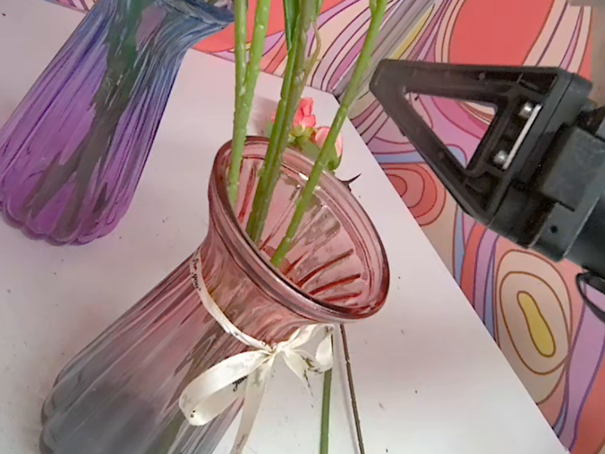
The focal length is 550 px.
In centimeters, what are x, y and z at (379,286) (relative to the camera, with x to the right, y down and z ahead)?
(3.7, 2.6, 25.7)

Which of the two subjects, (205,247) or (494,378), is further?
(494,378)

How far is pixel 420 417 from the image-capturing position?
57.6cm

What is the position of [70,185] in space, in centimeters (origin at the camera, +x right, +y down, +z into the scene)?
(-16.5, -2.8, 39.3)

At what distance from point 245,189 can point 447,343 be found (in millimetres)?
508

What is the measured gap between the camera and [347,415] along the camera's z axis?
1.671ft

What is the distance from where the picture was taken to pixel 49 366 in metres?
0.37

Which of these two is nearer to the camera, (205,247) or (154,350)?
(205,247)

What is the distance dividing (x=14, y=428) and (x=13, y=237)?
13.7 cm

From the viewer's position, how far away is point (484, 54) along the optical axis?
0.87m

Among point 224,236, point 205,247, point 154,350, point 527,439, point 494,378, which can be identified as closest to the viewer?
point 224,236

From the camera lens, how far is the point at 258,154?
0.27 metres

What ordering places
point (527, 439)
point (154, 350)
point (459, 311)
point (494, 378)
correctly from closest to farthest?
point (154, 350)
point (527, 439)
point (494, 378)
point (459, 311)

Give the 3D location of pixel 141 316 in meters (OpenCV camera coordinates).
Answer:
(-0.082, 0.043, 0.285)

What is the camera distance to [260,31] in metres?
0.19

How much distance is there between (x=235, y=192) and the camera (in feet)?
0.79

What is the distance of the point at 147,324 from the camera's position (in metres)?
0.28

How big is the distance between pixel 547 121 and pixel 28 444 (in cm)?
32.6

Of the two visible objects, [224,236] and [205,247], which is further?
[205,247]

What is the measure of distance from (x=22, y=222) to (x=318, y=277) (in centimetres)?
24.6

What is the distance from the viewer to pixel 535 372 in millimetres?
809

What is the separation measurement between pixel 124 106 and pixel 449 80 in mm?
226

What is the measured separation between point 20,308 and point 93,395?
0.12m
